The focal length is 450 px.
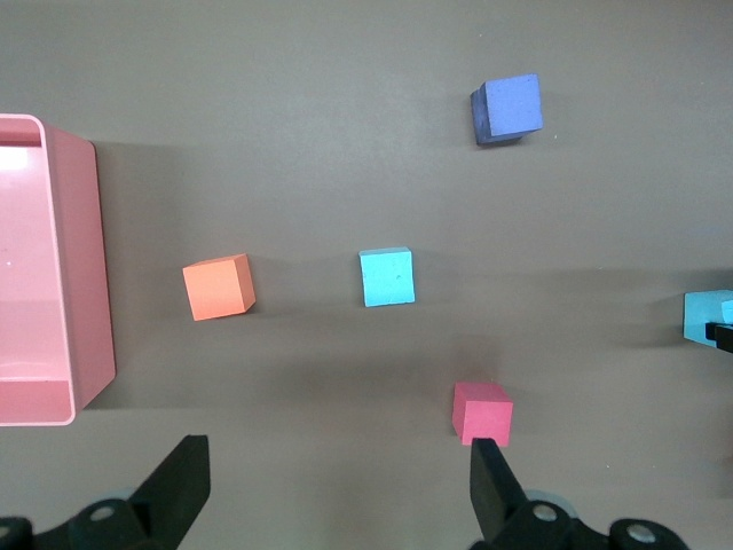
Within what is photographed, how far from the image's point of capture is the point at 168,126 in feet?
1.73

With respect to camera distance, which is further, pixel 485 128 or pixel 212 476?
pixel 212 476

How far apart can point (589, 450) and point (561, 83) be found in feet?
1.62

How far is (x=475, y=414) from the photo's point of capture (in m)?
0.54

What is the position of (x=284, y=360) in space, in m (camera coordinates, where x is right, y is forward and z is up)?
(-0.112, 0.581, -0.105)

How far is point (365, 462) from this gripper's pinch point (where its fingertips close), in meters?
0.48

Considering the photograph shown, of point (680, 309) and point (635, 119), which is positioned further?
point (680, 309)

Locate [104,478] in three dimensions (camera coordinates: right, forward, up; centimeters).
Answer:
(-36.0, 59.7, -26.9)

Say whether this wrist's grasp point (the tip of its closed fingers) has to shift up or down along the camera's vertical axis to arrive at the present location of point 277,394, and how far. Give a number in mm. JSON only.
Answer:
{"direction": "down", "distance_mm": 90}

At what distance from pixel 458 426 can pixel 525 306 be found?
0.585 feet

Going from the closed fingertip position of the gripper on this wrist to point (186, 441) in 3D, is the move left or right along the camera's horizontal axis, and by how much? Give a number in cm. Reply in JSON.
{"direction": "left", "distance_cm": 5.2}

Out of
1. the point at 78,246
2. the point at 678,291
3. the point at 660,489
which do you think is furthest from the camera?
the point at 660,489

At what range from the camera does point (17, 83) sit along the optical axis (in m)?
0.51

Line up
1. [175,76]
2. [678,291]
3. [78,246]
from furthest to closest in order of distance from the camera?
[678,291] > [175,76] > [78,246]

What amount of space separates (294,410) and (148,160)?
0.36 metres

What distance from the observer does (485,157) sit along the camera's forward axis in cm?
54.8

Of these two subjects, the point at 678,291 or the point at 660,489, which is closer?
the point at 678,291

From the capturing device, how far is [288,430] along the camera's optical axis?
0.60 meters

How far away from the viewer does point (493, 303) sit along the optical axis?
22.80 inches

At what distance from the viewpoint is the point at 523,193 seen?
0.56 metres

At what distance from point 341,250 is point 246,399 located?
0.771 feet

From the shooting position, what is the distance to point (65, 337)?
456 millimetres

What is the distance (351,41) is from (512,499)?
1.743 feet

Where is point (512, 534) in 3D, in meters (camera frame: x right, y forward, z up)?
(0.032, 0.098, -0.057)

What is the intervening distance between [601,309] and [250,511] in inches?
21.79

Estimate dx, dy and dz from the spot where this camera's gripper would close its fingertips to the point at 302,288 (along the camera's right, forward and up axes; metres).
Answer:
(-0.075, 0.402, 0.052)

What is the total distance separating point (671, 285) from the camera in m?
0.59
